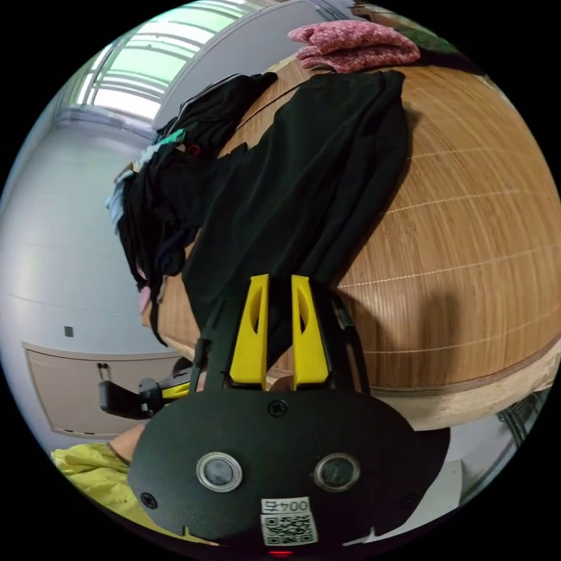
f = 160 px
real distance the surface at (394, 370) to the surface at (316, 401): 124 mm
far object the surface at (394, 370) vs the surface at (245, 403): the surface at (394, 370)
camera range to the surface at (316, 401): 46 mm
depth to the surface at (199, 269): 309 mm
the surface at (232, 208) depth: 273 mm
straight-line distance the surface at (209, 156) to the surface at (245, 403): 714 mm
